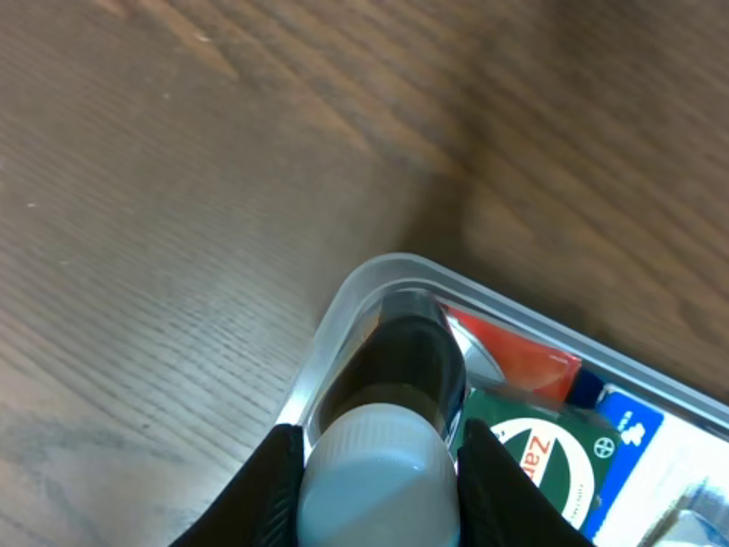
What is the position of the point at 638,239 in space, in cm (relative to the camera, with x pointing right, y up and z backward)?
(13.2, 1.7, -23.6)

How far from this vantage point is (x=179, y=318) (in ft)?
0.804

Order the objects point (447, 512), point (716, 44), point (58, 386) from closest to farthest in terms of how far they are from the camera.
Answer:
point (447, 512), point (716, 44), point (58, 386)

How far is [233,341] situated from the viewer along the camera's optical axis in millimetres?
246

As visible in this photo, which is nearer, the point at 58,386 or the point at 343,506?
the point at 343,506

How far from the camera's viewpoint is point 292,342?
9.66 inches

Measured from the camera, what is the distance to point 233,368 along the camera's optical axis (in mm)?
247

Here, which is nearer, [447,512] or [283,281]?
[447,512]

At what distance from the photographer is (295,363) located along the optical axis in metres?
0.246

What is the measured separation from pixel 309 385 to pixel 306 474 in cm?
17.0

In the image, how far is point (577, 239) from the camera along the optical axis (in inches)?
9.32

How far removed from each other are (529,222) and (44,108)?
23.9cm

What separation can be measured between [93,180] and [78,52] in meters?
0.060

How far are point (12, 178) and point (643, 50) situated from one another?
0.307 m

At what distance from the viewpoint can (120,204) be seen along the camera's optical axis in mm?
239

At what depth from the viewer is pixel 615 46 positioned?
0.744 feet

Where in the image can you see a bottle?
[400, 357]

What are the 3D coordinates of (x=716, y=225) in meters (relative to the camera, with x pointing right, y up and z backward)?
(0.169, 0.023, -0.235)
